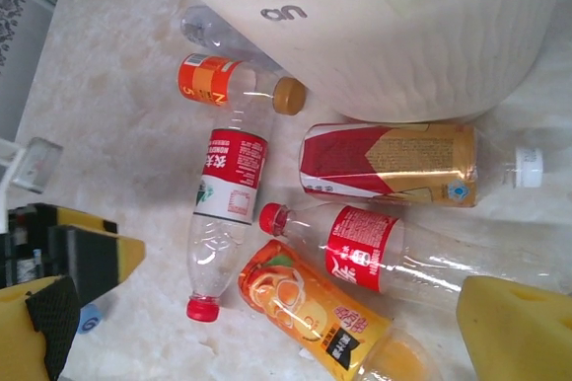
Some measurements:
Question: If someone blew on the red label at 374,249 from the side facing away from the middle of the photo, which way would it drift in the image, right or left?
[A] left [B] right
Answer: A

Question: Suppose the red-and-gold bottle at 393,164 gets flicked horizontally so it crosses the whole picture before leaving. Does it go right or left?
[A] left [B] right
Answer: A

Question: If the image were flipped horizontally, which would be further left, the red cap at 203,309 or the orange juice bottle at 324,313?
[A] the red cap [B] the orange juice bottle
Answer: B

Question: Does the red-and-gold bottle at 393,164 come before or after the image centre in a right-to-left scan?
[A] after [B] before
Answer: B

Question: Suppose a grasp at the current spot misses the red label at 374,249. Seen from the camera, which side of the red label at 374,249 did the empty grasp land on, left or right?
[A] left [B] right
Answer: A

